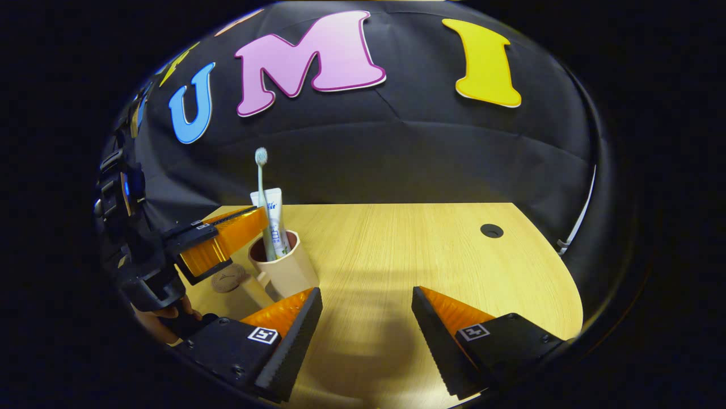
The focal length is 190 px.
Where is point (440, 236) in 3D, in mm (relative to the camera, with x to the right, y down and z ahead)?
(143, 56, 315)

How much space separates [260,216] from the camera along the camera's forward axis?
0.611 ft

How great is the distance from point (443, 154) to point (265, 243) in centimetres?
39.0

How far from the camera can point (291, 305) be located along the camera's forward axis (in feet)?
0.342

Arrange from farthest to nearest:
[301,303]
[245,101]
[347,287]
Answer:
[245,101], [347,287], [301,303]

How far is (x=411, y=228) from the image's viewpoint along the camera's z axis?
0.352 m

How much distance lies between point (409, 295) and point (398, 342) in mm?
77

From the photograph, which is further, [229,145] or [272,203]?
[229,145]

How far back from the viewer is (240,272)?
27.8 cm

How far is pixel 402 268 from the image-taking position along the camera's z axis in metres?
0.261

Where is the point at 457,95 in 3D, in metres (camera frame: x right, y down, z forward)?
(0.192, -0.266, 0.267)

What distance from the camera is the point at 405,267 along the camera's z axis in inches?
10.29

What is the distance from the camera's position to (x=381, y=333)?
0.546ft

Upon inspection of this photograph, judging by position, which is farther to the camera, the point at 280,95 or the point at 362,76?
the point at 280,95

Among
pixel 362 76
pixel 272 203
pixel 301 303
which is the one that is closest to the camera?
pixel 301 303

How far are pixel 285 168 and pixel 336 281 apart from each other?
35.5 cm

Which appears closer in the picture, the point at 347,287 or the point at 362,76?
the point at 347,287

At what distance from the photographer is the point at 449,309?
0.093 meters

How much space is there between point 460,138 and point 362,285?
14.83 inches

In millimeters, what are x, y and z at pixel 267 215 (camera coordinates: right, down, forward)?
(-122, 9, 208)

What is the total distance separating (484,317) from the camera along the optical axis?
0.239 feet

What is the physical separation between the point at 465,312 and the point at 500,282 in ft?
0.580

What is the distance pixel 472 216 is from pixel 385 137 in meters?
0.274
